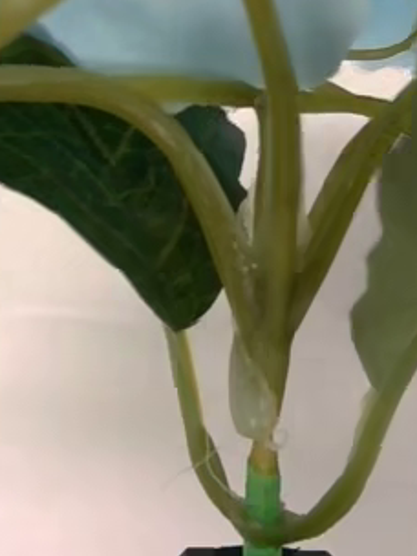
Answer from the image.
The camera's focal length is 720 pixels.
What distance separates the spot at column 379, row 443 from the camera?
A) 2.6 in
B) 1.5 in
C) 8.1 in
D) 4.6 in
C) 8.1 in
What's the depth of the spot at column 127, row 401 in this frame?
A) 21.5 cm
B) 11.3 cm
A) 21.5 cm
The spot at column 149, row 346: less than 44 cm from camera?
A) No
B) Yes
B) Yes
